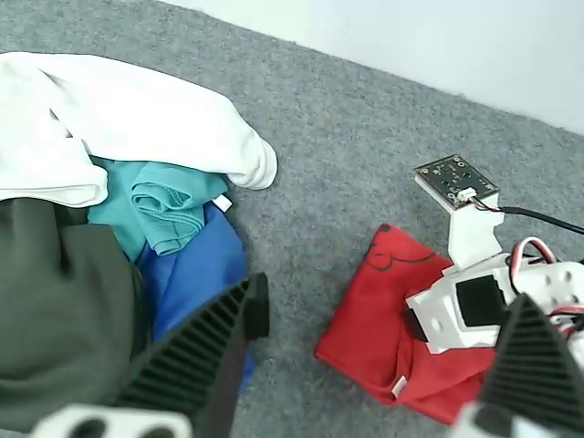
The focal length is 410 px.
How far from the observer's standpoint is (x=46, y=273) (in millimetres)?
225

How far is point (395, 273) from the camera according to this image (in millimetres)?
354

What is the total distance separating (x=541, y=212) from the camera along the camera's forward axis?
45.6 centimetres

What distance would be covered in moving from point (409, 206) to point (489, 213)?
170 millimetres

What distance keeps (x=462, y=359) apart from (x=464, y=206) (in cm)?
14.9

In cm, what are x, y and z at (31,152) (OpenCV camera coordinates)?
(-16.9, -4.4, 27.0)

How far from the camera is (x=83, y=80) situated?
0.962 feet

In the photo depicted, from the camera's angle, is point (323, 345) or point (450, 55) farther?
point (450, 55)

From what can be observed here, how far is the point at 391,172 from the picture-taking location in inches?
16.82

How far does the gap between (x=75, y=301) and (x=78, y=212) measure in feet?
0.25

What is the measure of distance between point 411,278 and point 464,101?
0.864 feet

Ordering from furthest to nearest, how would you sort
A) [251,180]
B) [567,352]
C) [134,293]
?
[251,180], [134,293], [567,352]

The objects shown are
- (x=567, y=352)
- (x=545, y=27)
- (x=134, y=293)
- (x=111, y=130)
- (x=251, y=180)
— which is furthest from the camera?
(x=545, y=27)

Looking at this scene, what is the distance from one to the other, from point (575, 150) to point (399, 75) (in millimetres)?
241

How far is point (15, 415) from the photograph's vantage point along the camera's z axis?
22.0cm

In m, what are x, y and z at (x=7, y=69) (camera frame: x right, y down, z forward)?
(-0.189, -0.100, 0.274)

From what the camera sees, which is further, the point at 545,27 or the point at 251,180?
the point at 545,27

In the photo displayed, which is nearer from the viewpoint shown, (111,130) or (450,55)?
(111,130)

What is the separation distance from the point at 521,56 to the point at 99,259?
465 mm

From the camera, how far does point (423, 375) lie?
31.4 centimetres

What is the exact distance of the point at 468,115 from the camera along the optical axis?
19.34 inches

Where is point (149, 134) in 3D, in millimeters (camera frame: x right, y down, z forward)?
(-103, -62, 299)

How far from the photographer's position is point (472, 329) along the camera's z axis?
23.3cm
